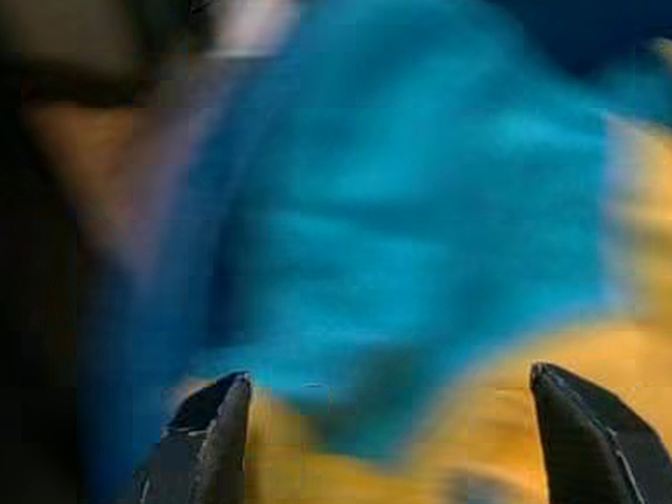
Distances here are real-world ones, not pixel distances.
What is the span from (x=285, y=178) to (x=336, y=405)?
0.185ft

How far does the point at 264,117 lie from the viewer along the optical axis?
0.178 metres

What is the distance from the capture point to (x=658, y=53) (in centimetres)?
25.4

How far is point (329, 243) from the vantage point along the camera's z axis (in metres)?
0.178

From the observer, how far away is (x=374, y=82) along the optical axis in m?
0.191

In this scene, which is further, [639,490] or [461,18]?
[461,18]

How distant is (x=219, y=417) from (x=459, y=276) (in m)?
0.119

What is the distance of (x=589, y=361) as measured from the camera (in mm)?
207

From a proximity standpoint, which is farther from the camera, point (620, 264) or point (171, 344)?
point (620, 264)

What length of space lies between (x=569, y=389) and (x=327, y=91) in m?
0.107

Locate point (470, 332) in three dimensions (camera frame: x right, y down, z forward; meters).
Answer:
(0.039, 0.023, 0.208)

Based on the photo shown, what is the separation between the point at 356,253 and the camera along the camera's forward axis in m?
0.180

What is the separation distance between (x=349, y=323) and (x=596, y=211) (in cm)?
10.0

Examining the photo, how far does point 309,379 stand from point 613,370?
0.313 ft

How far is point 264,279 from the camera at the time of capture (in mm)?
170

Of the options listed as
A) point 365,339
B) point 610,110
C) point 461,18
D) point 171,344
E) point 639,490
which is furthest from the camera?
point 610,110

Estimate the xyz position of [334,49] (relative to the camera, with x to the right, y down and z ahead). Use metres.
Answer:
(-0.001, -0.051, 0.185)

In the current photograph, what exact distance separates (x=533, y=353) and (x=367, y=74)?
9.4cm

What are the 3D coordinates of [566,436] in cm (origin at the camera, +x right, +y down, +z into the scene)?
(3.2, 2.6, 9.9)

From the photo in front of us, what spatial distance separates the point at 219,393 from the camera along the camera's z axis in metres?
0.102

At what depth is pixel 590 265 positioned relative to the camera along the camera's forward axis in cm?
22.4

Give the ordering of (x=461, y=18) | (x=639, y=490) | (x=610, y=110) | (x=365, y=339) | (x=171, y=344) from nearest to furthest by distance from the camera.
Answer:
(x=639, y=490), (x=171, y=344), (x=365, y=339), (x=461, y=18), (x=610, y=110)
